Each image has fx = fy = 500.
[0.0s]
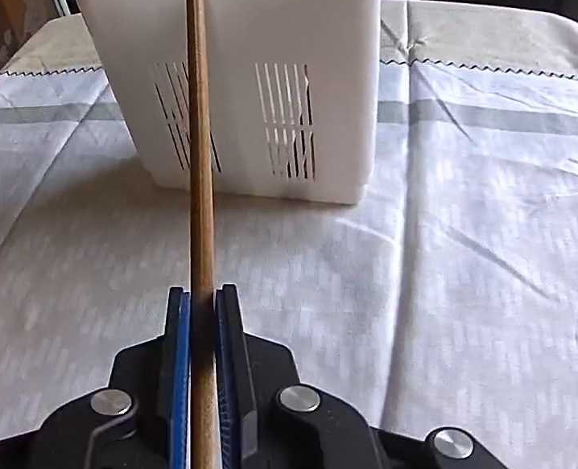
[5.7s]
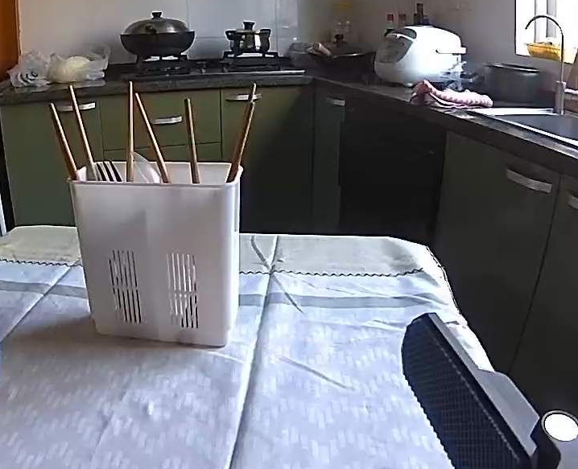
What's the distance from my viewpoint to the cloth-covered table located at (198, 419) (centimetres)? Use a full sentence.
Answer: The depth of the cloth-covered table located at (198, 419) is 36.0 cm.
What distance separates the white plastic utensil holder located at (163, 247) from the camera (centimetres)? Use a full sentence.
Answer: Seen from the camera, the white plastic utensil holder located at (163, 247) lies at a depth of 40.5 cm.
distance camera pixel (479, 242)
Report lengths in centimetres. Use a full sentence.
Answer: Pixel (479, 242) sits 115.1 cm from the camera.
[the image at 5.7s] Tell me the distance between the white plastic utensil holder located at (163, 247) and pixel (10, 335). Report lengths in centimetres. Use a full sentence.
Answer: The direct distance between the white plastic utensil holder located at (163, 247) and pixel (10, 335) works out to 19.3 cm.
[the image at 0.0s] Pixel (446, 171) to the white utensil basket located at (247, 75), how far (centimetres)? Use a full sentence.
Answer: The real-world distance between pixel (446, 171) and the white utensil basket located at (247, 75) is approximately 14.3 cm.
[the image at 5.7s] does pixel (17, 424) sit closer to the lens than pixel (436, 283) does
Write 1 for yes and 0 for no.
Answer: 1
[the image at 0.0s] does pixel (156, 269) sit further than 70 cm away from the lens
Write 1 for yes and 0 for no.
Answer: 0
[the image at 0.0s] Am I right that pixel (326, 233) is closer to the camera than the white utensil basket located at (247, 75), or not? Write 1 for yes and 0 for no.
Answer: 0
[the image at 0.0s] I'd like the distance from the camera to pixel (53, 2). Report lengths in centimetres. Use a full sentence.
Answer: In camera coordinates, pixel (53, 2) has a depth of 139.8 cm.
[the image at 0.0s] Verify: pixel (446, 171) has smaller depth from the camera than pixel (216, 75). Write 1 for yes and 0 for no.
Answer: 0
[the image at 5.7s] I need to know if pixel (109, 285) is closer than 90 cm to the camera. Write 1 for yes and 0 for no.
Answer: 1
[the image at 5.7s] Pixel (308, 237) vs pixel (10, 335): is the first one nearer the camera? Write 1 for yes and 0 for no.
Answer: 0
